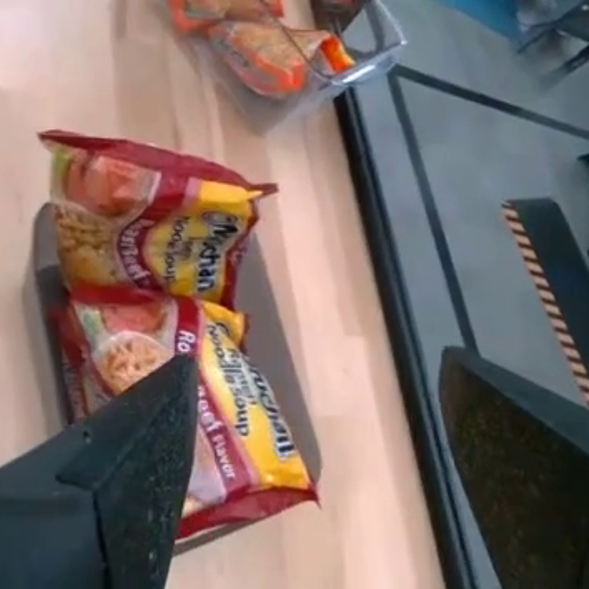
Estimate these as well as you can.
> In a NumPy image array indexed as img[row, col] with row 0 at the top, is the row index of the red-and-yellow Maruchan noodle packet located at column 155, row 208 smaller than that of the orange Maruchan packet located at column 270, row 54? Format: JSON
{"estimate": "no"}
> If paper is unrolled rightward across the image from beyond both, which of the red-and-yellow Maruchan noodle packet located at column 155, row 208 or the orange Maruchan packet located at column 270, row 54 vanishes under it first? Format: JSON
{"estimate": "the red-and-yellow Maruchan noodle packet"}
> If a crop box centered on the red-and-yellow Maruchan noodle packet located at column 155, row 208 were slid until it was centered on the orange Maruchan packet located at column 270, row 54, would it slide left or right? Format: JSON
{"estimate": "right"}
> Suppose a person claims the orange Maruchan packet located at column 270, row 54 is farther from the lens than the red-and-yellow Maruchan noodle packet located at column 155, row 208. Is that person right or wrong? Format: JSON
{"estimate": "right"}
